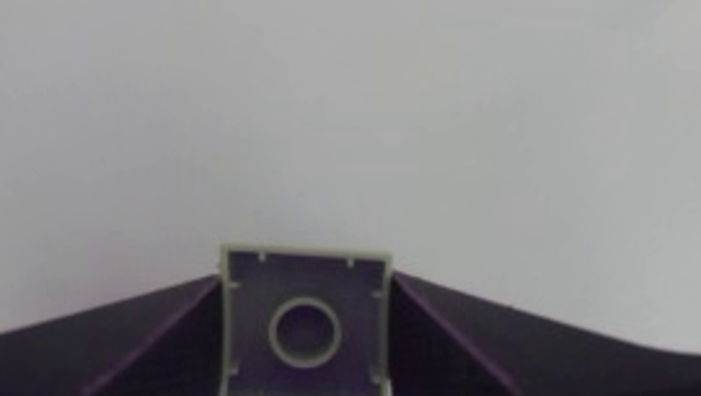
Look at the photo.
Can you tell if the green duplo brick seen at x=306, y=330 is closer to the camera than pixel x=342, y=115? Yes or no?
yes
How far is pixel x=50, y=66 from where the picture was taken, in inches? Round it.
approx. 6 in
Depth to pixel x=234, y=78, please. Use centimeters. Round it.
approx. 16 cm
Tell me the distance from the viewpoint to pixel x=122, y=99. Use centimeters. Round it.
approx. 15 cm
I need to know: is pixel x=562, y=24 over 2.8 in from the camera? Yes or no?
yes
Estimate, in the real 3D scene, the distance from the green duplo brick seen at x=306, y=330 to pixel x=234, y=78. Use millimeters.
approx. 82 mm
